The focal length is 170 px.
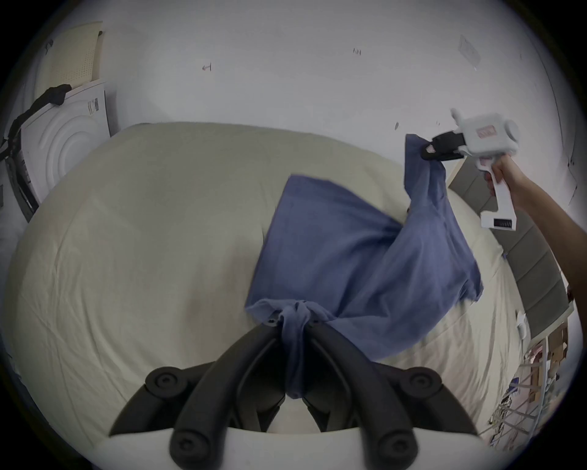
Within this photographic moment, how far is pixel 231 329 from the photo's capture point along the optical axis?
158 millimetres

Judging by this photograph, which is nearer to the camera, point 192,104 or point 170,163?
point 170,163

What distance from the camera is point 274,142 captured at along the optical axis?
20.25 inches

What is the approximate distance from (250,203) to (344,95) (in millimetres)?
747

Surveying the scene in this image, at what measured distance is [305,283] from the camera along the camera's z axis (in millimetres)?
209

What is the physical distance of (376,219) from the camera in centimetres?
30.8

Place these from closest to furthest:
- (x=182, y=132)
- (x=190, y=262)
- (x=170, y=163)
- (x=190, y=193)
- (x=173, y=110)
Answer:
1. (x=190, y=262)
2. (x=190, y=193)
3. (x=170, y=163)
4. (x=182, y=132)
5. (x=173, y=110)

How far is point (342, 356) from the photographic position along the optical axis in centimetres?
5.9

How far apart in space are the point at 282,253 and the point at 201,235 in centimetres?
11.7

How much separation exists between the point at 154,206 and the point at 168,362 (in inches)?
9.52

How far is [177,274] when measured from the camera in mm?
178

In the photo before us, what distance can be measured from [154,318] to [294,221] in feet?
0.770

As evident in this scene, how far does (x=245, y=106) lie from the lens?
2.100 feet

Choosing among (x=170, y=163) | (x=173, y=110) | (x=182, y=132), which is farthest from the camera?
(x=173, y=110)

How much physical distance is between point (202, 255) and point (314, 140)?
0.630m

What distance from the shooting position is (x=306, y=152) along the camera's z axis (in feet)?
1.663

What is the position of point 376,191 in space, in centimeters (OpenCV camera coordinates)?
(22.8, -12.1, 43.4)

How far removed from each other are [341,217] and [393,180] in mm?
400

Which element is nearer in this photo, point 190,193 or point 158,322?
point 158,322

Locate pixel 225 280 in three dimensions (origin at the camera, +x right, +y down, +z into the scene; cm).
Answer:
(-8.0, 5.3, 19.1)

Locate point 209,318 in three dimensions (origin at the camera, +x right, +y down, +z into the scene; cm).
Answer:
(-8.9, 8.9, 15.9)

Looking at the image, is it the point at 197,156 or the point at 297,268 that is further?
the point at 197,156

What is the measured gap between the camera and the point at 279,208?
28.8 cm
